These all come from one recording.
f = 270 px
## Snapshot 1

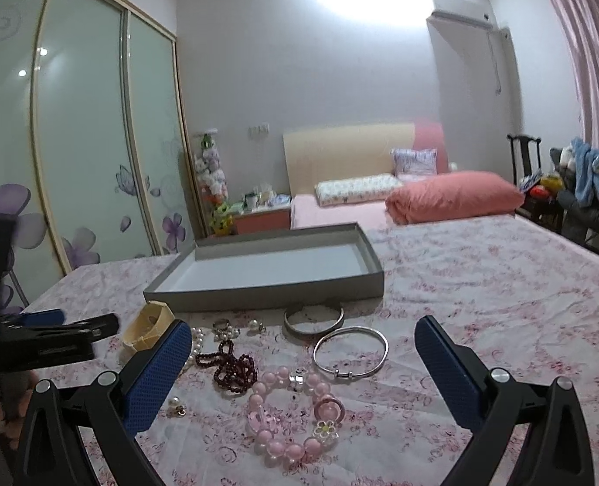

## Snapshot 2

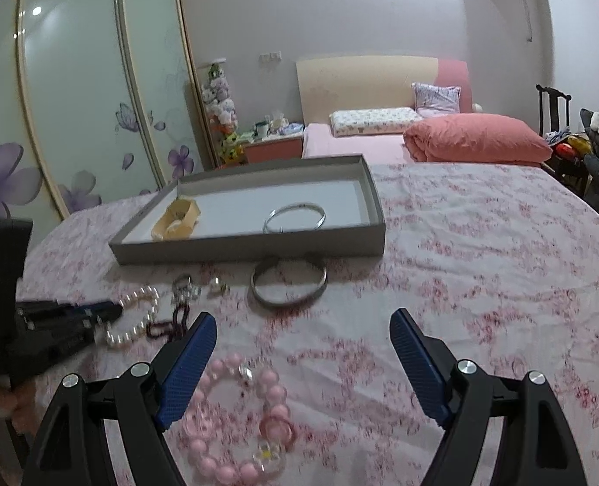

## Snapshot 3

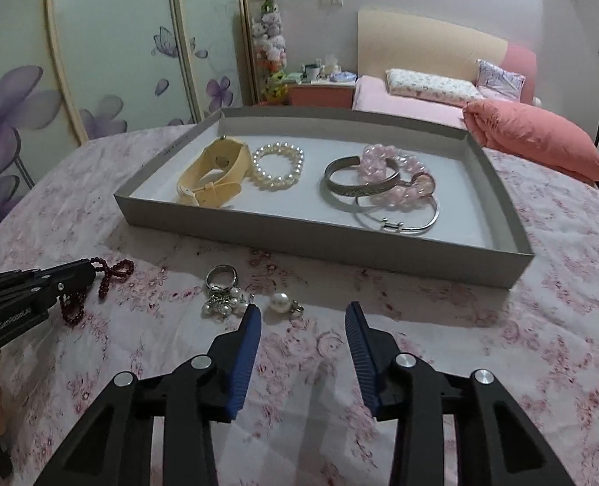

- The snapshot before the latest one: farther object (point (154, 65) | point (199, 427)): point (154, 65)
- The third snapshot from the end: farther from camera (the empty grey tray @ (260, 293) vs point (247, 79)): point (247, 79)
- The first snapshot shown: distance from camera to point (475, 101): 2.0 meters
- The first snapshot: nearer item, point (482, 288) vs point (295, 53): point (482, 288)
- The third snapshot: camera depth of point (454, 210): 0.2 meters
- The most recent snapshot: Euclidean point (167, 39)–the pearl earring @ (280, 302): 1.6 meters
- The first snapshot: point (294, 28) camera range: 1.9 meters
